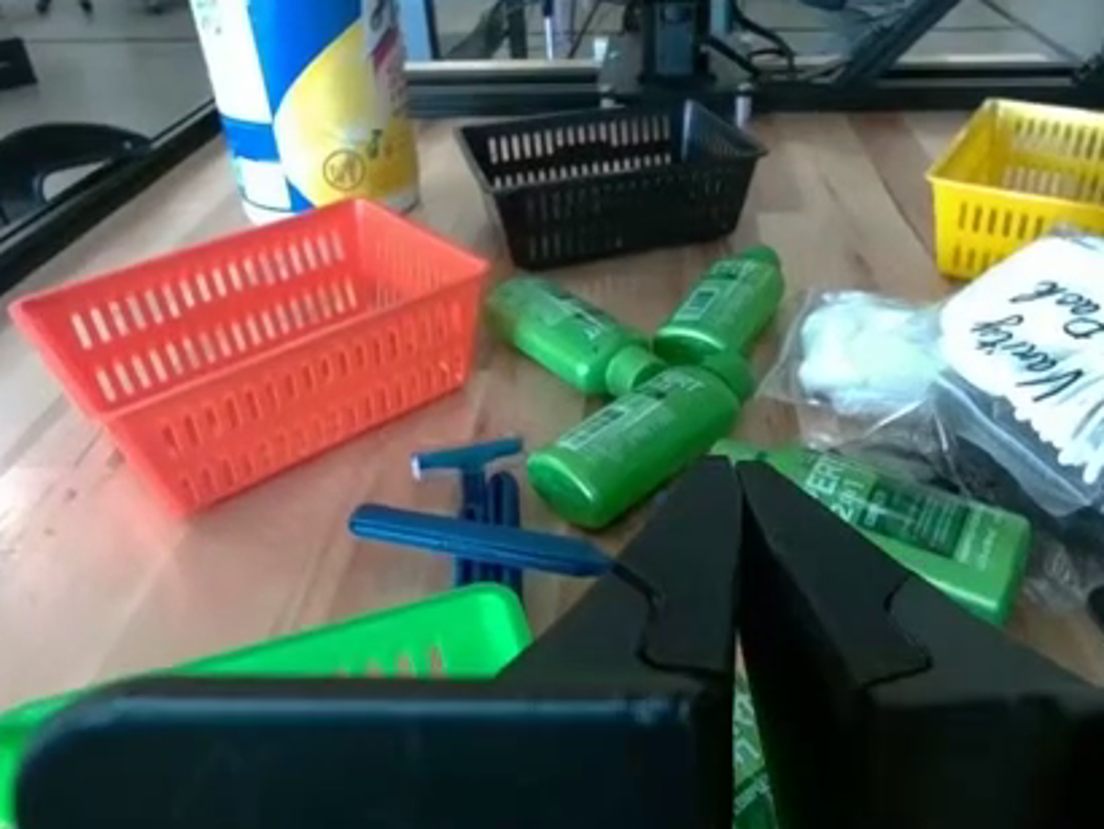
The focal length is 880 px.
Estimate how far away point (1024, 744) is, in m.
0.04
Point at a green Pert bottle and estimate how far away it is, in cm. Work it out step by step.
Position in the image: (728, 310)
Edge pixels: (698, 286), (758, 336)
Size in the image = sqrt((758 - 698)^2 + (336 - 286)^2) = 78 px
Actual size: about 3.6 cm
Distance = focal length * actual size / size in the image = 880 * 3.6 / 78 = 40.6 cm
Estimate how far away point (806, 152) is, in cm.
63.9
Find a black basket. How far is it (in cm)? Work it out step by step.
Position in the image: (612, 181)
Edge pixels: (493, 198), (755, 164)
Size in the image = sqrt((755 - 493)^2 + (198 - 164)^2) = 264 px
Actual size: about 14.3 cm
Distance = focal length * actual size / size in the image = 880 * 14.3 / 264 = 47.7 cm
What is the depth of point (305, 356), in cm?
31.6
